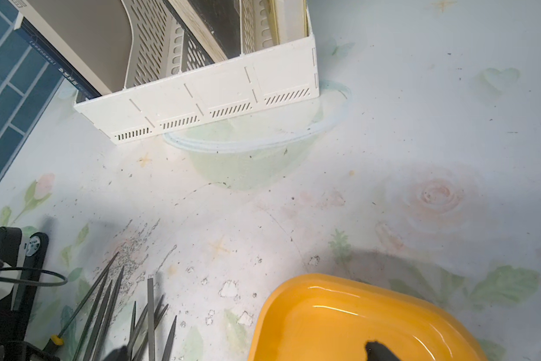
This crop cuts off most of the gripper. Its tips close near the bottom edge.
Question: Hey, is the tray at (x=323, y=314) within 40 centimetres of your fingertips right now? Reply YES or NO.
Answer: YES

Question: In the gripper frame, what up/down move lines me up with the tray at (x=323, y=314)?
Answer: down: 14.6 centimetres

